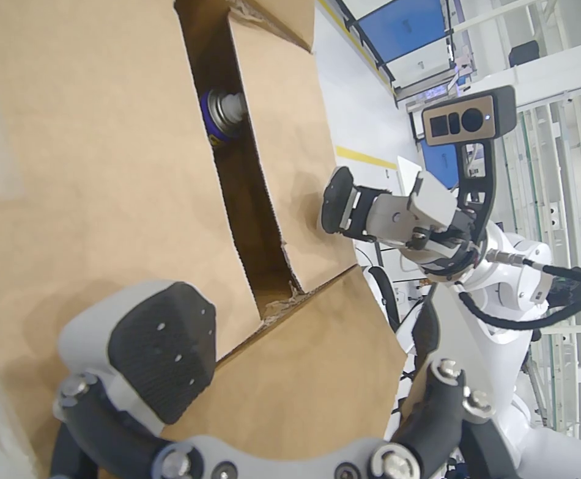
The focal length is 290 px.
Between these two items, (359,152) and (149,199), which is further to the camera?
(359,152)

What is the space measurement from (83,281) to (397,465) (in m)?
0.106

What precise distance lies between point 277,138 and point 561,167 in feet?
23.663

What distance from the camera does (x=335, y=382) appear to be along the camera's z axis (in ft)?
0.645

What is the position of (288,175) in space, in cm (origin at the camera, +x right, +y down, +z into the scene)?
(-0.1, -5.2, 24.7)

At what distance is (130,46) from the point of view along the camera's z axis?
126mm

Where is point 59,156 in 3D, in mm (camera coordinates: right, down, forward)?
(-77, -28, 96)

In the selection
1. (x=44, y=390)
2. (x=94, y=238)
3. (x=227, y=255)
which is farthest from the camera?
(x=227, y=255)

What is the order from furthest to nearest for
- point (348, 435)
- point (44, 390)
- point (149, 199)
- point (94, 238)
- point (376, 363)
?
point (376, 363), point (348, 435), point (149, 199), point (94, 238), point (44, 390)

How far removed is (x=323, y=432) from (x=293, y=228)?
0.146 meters

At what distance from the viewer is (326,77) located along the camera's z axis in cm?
280.2

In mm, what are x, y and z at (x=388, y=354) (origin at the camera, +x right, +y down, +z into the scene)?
(97, 113, 278)

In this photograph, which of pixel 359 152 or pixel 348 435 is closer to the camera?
pixel 348 435

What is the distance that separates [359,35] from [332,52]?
1.199 meters

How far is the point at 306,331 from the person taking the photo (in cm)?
19.9

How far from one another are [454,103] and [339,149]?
261.2 centimetres

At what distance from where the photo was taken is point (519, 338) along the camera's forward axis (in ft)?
1.103

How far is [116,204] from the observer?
110 mm

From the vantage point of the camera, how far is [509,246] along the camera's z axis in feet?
0.887

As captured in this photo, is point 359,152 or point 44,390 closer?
point 44,390

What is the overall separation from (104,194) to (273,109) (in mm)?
172

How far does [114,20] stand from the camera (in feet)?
0.400

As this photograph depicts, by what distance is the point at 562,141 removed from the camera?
5.192 metres
